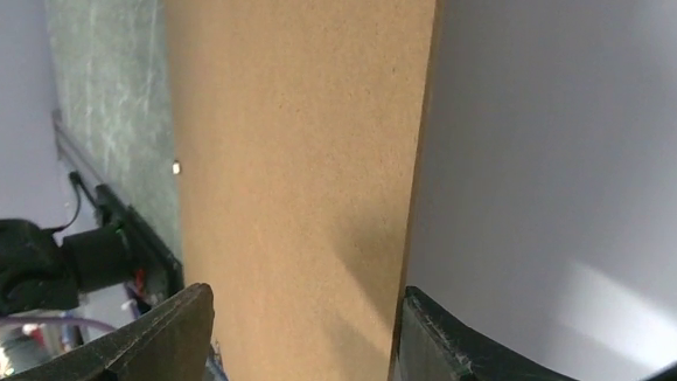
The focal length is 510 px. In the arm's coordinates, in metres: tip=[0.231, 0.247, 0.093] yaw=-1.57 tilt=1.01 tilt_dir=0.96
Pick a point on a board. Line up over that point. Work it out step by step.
Board: pixel (298, 164)
Spot straight below the gripper: (345, 280)
Gap right in the picture ≈ -0.032 m
Gap up in the picture ≈ 0.030 m
Picture right, in the arm's axes = (cos(yaw), sin(yaw)) = (cos(-1.57), sin(-1.57)) = (0.001, -1.000)
Picture up, in the arm's axes = (-sin(yaw), cos(yaw)) = (1.000, 0.001)
Move = gap right · picture right + gap up · picture up = -0.032 · (0.001, -1.000) + 0.030 · (1.000, 0.001) = (0.030, 0.032) m
Target = tip + move = (0.231, 0.247) + (0.030, 0.032) = (0.261, 0.279) m
Length of the move = √(0.030² + 0.032²) = 0.044 m
Already lined up (within 0.02 m)? 0.044 ≥ 0.02, so no
